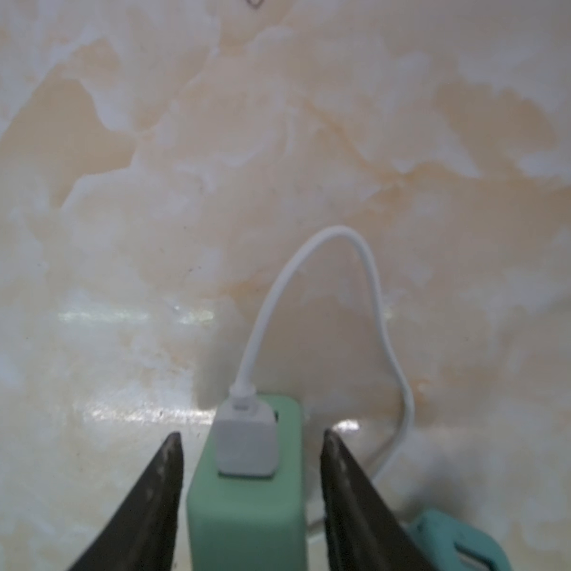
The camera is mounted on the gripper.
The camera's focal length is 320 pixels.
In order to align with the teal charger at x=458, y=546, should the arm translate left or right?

right

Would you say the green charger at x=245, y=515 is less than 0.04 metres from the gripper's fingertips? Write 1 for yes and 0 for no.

1

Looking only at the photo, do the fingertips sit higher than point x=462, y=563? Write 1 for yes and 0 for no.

1

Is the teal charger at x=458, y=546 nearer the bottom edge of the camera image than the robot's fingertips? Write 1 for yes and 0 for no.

1

